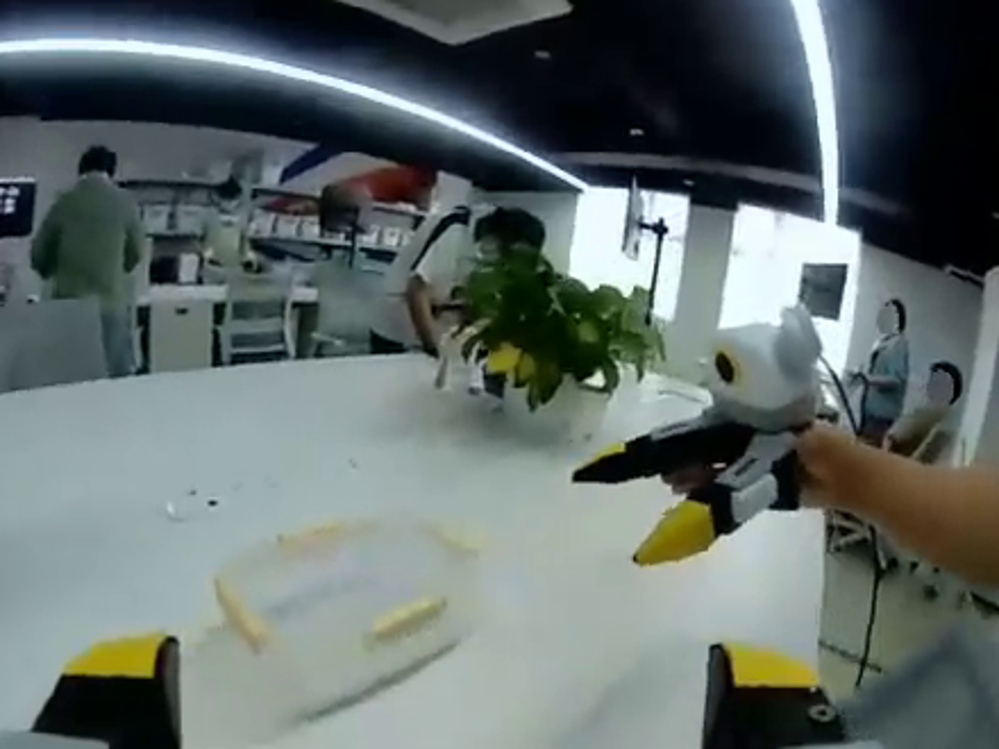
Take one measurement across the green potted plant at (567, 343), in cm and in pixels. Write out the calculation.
Physical size ≈ 34.0 cm
Edges: (464, 305), (643, 371)
Size in pixels = √((643 - 464)² + (371 - 305)²) = 191 px
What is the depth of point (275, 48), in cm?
294.6
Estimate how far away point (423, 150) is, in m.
5.780
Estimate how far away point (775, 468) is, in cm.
25.0
